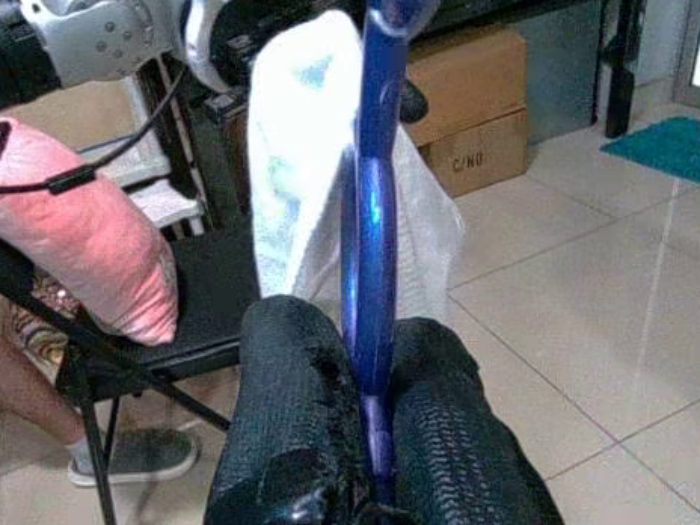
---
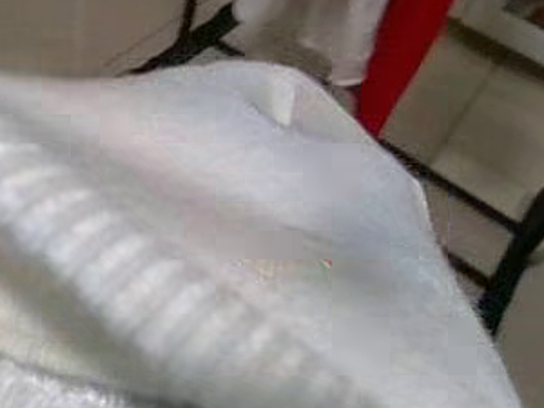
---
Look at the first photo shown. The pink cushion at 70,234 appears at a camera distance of 31.5 inches.
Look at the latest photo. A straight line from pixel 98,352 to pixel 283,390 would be 0.8 inches long.
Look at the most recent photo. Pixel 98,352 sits 3.4 inches from the camera.
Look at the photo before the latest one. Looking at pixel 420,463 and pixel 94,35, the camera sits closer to pixel 420,463.
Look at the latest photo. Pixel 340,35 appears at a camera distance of 37.3 inches.
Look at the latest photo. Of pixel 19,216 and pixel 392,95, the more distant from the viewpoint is pixel 392,95.
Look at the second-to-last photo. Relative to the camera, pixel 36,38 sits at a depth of 12.1 inches.
